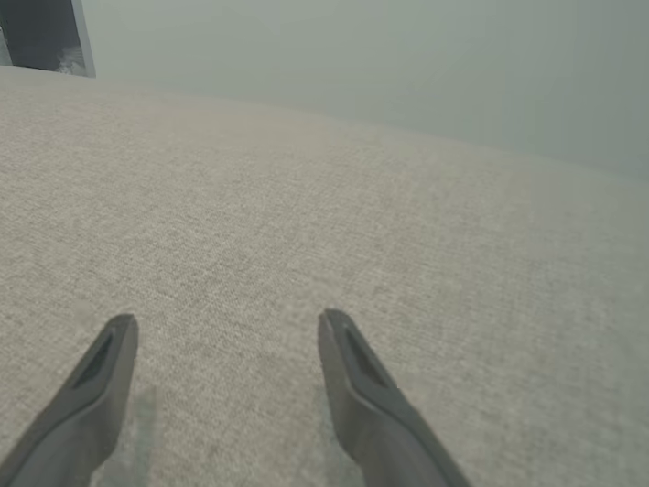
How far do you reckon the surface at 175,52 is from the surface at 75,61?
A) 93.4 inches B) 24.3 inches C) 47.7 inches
B) 24.3 inches
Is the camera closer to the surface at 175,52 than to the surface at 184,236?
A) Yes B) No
B) No
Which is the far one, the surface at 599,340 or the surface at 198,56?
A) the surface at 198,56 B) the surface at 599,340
A) the surface at 198,56
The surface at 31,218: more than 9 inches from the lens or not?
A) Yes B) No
B) No
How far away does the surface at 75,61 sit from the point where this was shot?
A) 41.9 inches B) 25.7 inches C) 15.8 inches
A) 41.9 inches
